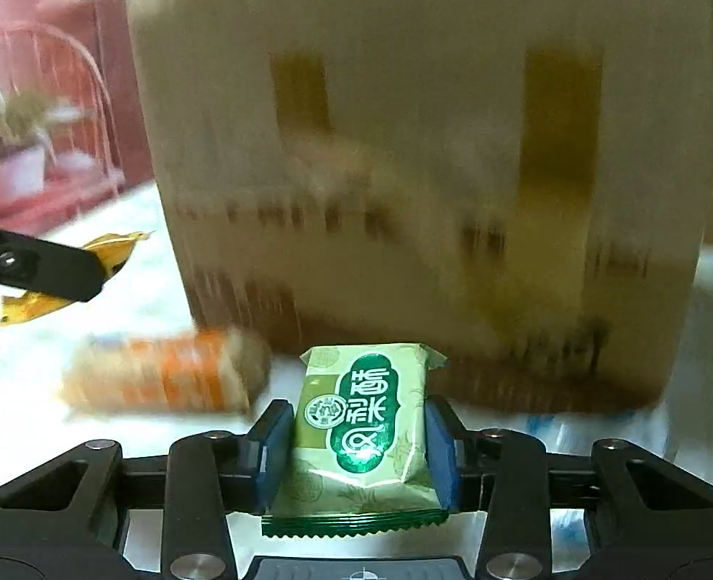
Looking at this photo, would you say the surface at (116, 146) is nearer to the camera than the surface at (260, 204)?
no

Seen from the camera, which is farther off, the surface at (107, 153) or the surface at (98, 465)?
the surface at (107, 153)

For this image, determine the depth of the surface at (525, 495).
7.4 centimeters

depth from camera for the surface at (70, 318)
42.3 centimeters

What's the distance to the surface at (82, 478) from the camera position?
8.0 centimeters

